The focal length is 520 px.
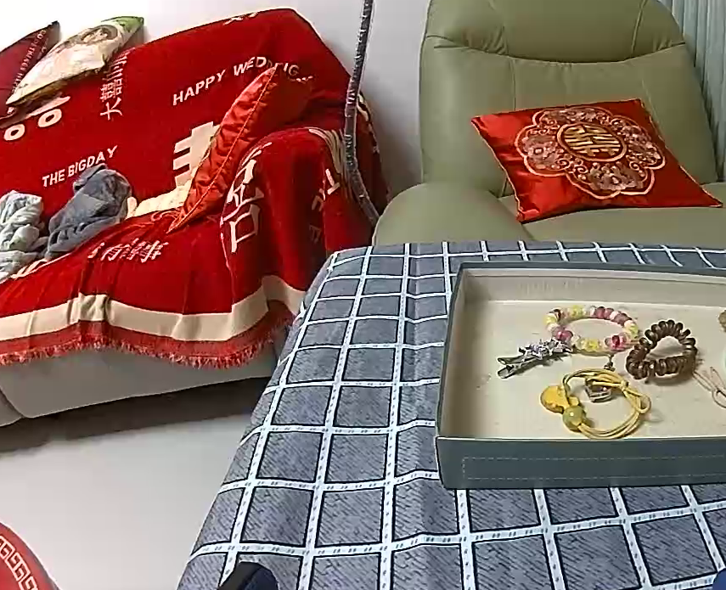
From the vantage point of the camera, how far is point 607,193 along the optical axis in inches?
35.10

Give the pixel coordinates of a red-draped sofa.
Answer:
(64, 177)

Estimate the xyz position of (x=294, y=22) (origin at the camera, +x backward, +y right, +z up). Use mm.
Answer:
(-1474, -257, 851)

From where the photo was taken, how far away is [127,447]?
1232 mm

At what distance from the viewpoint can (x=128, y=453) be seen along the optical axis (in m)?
1.208

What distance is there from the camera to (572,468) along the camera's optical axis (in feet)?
0.740

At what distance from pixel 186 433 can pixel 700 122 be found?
156.3 cm

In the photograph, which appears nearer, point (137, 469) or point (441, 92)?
point (137, 469)

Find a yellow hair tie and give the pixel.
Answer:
[595,403]

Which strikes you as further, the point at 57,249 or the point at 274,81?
the point at 57,249

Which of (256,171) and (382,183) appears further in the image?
(382,183)

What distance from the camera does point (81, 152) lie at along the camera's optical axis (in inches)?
58.12

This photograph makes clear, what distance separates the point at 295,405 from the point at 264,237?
2.146ft

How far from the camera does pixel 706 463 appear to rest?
20.7cm

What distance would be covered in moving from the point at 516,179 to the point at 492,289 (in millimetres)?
670

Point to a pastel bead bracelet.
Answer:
[593,329]

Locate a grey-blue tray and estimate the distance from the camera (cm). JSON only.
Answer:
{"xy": [667, 467], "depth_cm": 21.3}

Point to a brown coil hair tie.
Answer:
(661, 352)

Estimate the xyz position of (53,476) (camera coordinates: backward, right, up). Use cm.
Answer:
(-119.1, -87.4, -41.4)

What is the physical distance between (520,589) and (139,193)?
5.114 ft

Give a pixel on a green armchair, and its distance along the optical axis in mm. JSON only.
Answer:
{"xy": [557, 92], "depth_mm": 1174}

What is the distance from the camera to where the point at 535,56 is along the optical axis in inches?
47.46

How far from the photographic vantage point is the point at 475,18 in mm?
1203
